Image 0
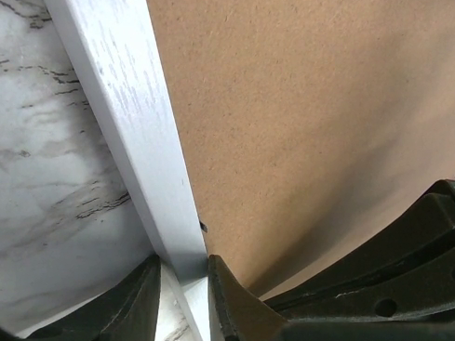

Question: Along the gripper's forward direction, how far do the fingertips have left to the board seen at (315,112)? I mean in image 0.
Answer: 4.5 centimetres

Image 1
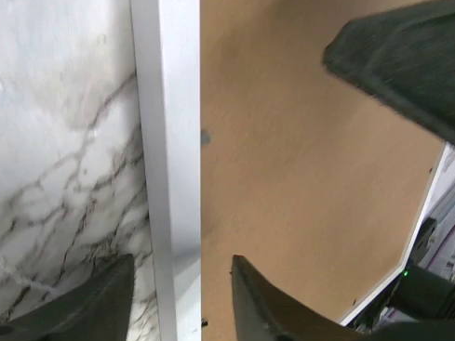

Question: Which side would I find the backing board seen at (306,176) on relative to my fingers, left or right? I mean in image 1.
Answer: right

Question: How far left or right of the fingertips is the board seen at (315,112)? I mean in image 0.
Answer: right: 5.4 centimetres

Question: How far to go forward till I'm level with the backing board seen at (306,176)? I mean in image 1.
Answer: 6.6 centimetres

